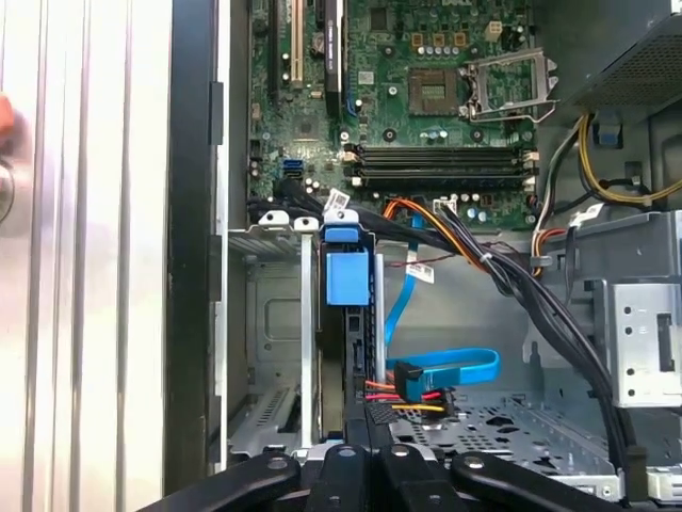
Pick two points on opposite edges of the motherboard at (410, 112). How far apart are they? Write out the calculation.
Physical size ≈ 23.7 cm
Opposite edges: (251, 110), (532, 115)
Size in the image = √((532 − 251)² + (115 − 110)²) = 281 px
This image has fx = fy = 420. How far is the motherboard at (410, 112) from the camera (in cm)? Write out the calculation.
Depth = focal length × physical size ÷ size in the image = 420 × 23.7 ÷ 281 = 35.4 cm
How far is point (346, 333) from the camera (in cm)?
21.9
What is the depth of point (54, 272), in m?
0.373
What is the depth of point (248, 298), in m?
0.369
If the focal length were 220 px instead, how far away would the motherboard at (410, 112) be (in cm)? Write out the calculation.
Depth = focal length × physical size ÷ size in the image = 220 × 23.7 ÷ 281 = 18.6 cm
